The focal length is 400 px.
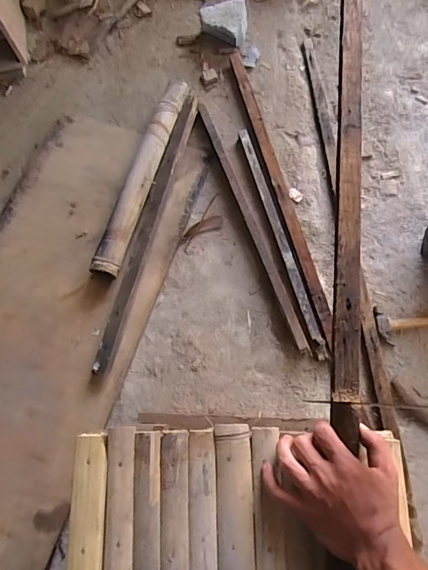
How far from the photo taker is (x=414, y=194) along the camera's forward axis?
1039 mm

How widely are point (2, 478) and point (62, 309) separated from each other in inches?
14.52

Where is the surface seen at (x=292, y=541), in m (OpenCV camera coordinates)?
(0.086, 0.280, 0.439)

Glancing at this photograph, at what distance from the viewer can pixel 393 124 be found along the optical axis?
110.5cm

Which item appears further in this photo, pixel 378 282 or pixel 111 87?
pixel 111 87

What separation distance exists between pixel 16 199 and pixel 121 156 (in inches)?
11.43

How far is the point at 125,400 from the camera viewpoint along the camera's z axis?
896 mm

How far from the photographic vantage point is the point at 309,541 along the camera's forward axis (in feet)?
1.444

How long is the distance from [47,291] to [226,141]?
590 mm

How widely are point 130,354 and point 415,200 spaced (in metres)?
0.810

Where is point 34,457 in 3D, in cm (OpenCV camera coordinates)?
(-37.4, 35.9, 83.9)

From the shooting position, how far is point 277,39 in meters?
1.163

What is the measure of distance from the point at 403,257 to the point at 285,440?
71.3cm

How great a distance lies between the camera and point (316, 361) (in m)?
0.882

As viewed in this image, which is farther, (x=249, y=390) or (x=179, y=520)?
(x=249, y=390)

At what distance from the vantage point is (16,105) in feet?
3.688

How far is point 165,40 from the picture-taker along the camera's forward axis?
3.883ft

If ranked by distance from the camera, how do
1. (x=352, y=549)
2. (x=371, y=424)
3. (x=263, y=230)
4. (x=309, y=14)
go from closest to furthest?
(x=352, y=549)
(x=371, y=424)
(x=263, y=230)
(x=309, y=14)

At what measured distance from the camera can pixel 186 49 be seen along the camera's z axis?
1153 mm

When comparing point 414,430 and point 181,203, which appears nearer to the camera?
point 414,430

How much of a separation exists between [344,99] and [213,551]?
60.0 cm

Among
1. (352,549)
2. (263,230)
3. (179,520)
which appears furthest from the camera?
(263,230)

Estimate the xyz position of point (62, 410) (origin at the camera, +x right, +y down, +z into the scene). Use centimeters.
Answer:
(-32.3, 26.7, 85.8)
